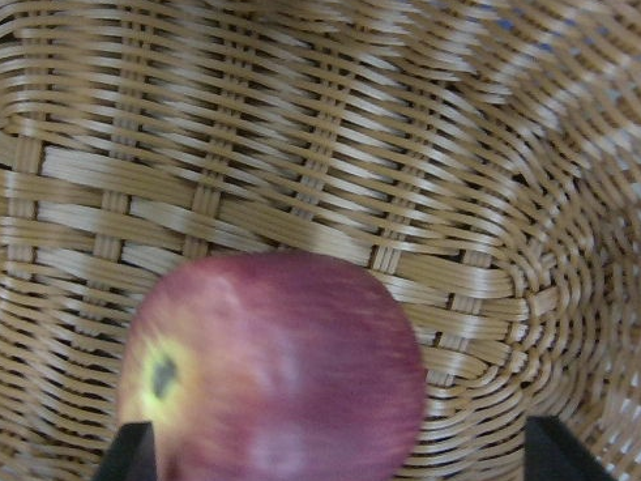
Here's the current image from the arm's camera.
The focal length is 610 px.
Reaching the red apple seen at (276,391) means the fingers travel 1.6 cm left, 1.3 cm up and 0.4 cm back.
